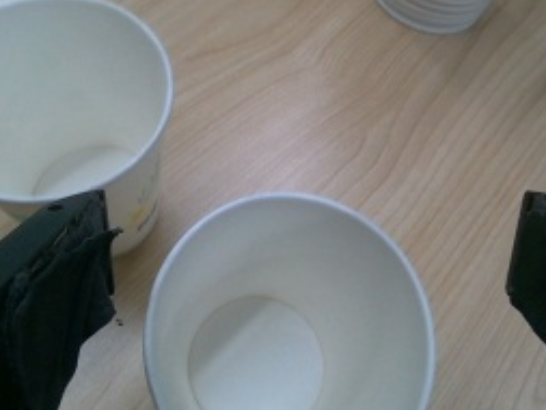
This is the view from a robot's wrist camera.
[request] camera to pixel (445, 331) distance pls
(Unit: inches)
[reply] 7.9 in.
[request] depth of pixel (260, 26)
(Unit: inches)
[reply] 10.3 in.
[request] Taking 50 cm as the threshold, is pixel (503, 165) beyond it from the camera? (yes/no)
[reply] No.
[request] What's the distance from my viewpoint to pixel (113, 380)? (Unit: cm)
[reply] 17.4 cm.
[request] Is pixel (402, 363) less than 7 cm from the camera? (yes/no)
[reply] No.
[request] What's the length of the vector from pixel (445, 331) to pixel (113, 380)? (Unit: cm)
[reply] 13.7 cm.
